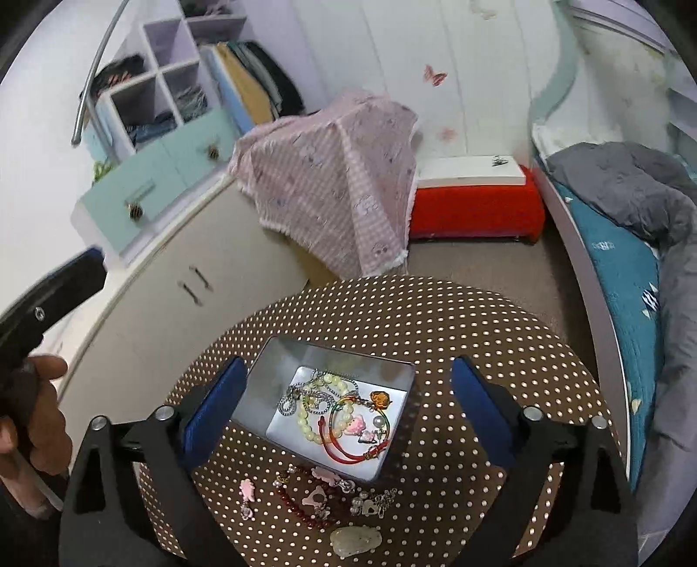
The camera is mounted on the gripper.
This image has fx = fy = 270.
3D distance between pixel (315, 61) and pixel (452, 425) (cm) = 165.5
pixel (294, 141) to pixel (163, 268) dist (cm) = 59.9
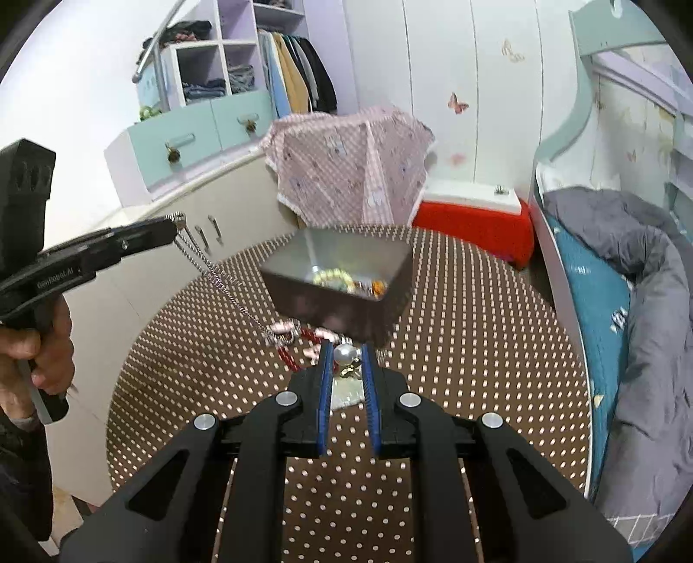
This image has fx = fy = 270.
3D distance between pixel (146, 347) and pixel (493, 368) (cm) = 42.4
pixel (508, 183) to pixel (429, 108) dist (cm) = 66.1
